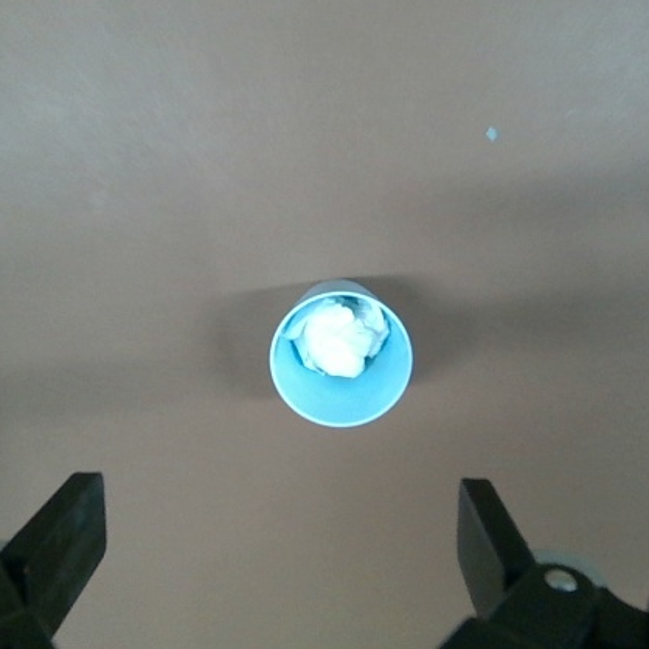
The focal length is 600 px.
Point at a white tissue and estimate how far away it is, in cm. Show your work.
Pixel: (340, 331)
Edges: (309, 367), (371, 302)
Size in pixels = √((371 - 309)² + (367 - 302)²) = 90 px
Physical size ≈ 5.6 cm
Depth = focal length × physical size / size in pixels = 600 × 5.6 / 90 = 37.3 cm
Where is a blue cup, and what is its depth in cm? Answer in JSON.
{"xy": [331, 401], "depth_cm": 35.9}
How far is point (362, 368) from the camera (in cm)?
37.4
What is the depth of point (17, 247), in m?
0.399
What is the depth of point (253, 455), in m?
0.431
